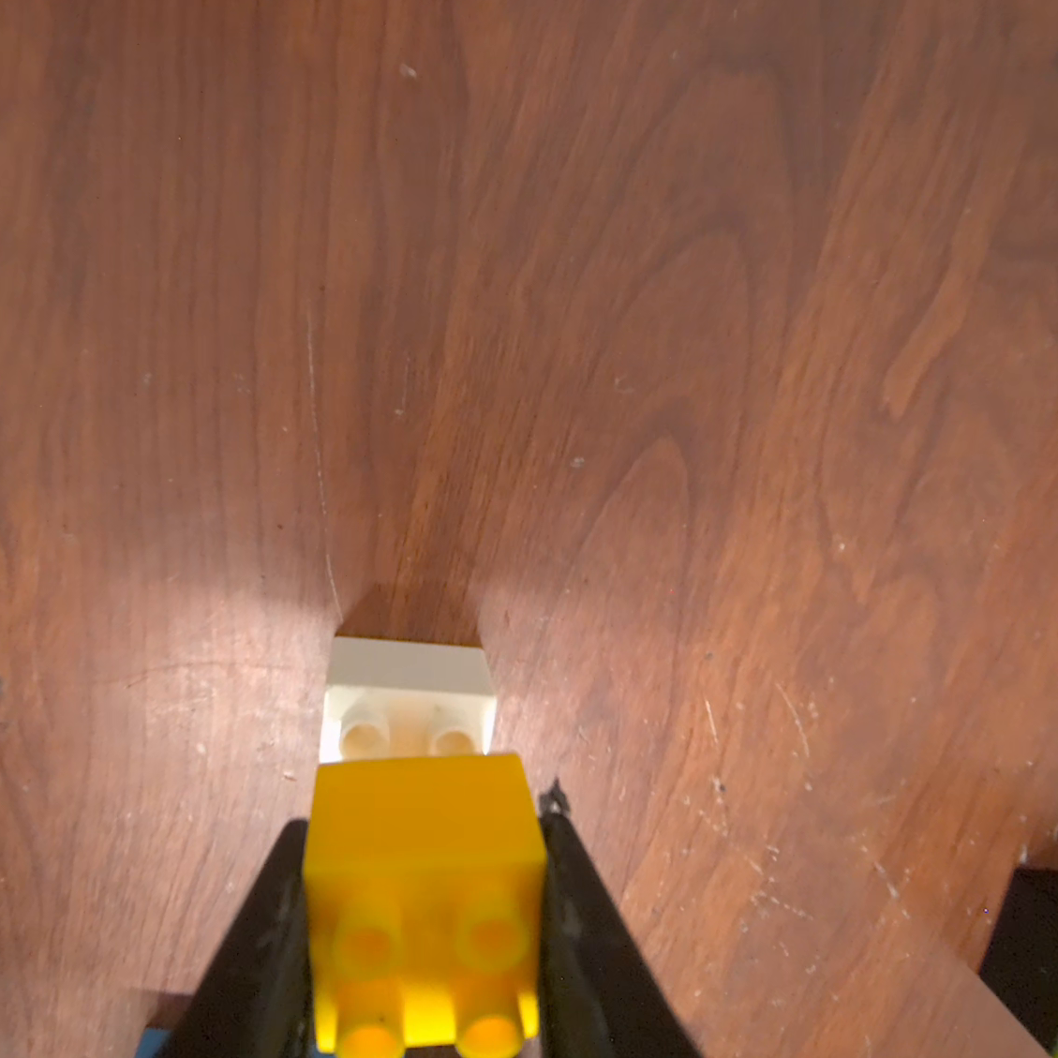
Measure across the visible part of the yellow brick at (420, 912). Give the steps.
True span ≈ 2.8 cm
Opposite edges: (309, 918), (539, 906)
Span in the image = sqrt((539 - 309)^2 + (918 - 906)^2) = 230 px
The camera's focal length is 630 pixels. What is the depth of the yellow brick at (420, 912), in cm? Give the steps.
Depth = focal length * true span / span in the image = 630 * 2.8 / 230 = 7.7 cm
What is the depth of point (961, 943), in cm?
16.3
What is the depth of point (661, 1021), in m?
0.063
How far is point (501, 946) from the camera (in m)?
0.077
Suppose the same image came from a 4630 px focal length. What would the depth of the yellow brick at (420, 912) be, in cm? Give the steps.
Depth = focal length * true span / span in the image = 4630 * 2.8 / 230 = 56.4 cm
